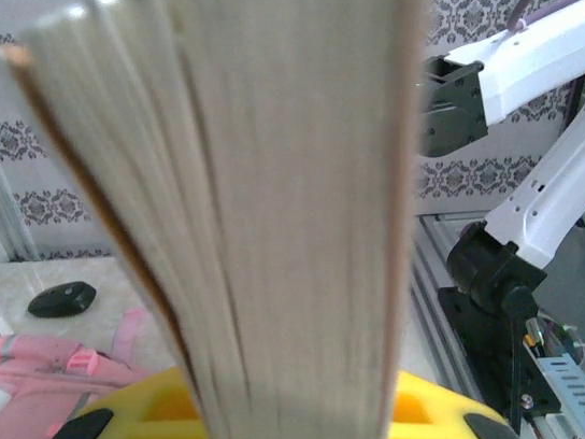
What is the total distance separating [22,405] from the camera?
1.353 ft

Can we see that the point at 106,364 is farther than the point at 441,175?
No

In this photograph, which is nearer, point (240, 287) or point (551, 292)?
point (240, 287)

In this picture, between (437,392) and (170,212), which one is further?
(437,392)

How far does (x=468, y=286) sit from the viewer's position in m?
0.46

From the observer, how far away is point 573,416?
43.0 centimetres

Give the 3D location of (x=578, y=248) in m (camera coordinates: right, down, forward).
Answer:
(0.449, 0.045, 0.669)

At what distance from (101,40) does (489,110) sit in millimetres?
344

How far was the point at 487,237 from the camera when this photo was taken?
1.501 feet

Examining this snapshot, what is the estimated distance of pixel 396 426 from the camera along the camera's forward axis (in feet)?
0.20

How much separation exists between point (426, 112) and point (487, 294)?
226mm

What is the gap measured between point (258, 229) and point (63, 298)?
2.201 feet

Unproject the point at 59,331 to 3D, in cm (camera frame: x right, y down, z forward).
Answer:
(-33.1, 16.0, 59.2)

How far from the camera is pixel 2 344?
51.7cm

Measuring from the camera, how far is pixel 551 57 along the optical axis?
334mm

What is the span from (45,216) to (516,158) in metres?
0.87

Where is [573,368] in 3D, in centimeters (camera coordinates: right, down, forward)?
(31.6, 16.8, 48.0)

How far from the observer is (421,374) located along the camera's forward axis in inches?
19.24

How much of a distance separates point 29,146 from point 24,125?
0.04 metres

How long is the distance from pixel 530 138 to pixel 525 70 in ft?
1.45

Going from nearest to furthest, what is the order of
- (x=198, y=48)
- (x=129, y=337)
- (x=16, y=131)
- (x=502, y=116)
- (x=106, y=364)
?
(x=198, y=48) < (x=502, y=116) < (x=106, y=364) < (x=129, y=337) < (x=16, y=131)

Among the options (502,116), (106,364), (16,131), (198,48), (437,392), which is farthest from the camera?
(16,131)

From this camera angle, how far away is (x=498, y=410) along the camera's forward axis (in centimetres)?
43.5
